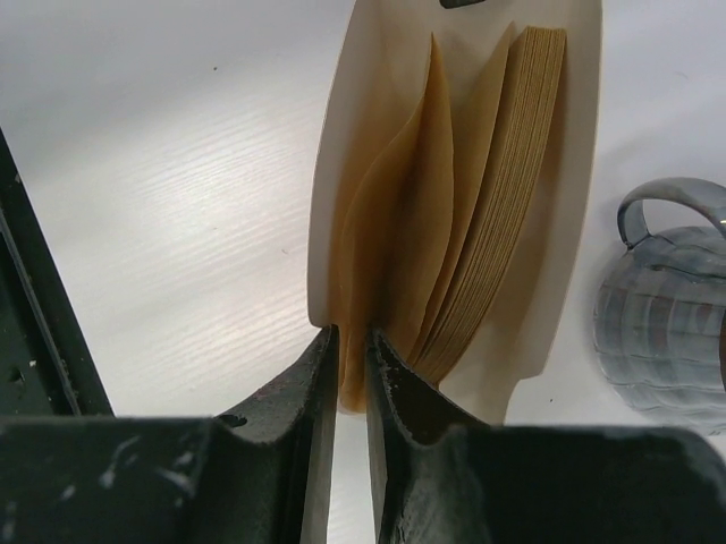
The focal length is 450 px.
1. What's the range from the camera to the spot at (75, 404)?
About 25.2 cm
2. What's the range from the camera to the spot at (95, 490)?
About 3.0 cm
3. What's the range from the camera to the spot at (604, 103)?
About 25.7 cm
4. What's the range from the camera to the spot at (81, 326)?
About 25.3 cm
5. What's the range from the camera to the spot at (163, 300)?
About 25.3 cm
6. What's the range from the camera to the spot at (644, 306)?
About 21.3 cm
